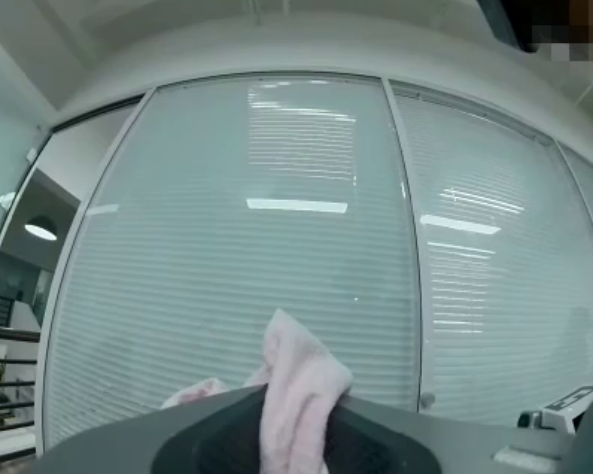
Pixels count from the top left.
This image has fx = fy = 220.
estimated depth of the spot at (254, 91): 0.933 metres
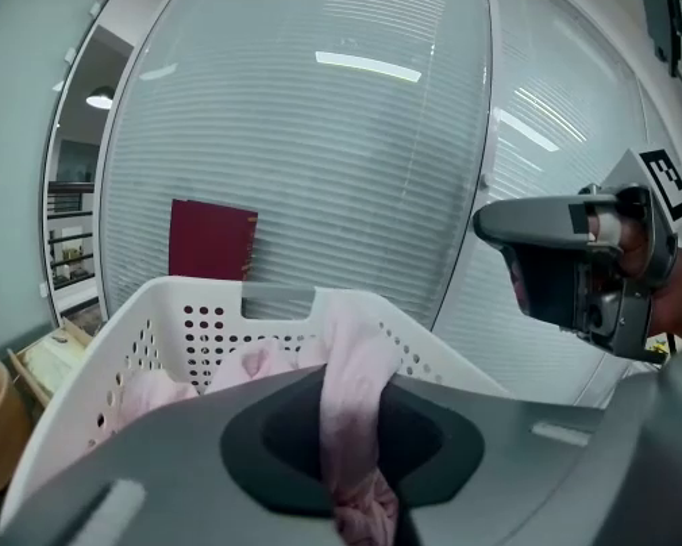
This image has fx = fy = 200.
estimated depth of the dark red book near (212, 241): 0.360 metres
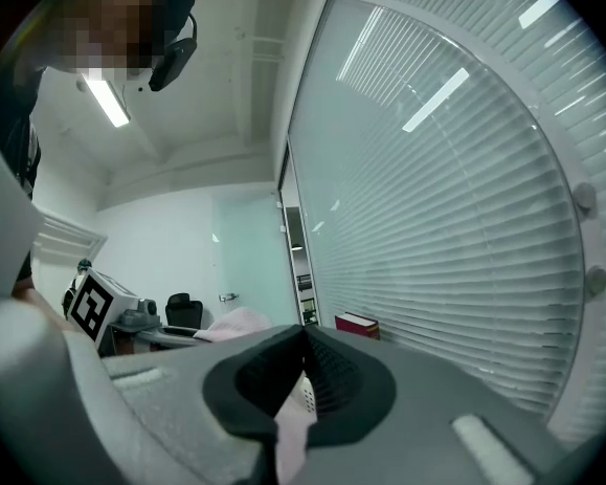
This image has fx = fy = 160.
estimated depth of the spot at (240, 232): 2.000 metres
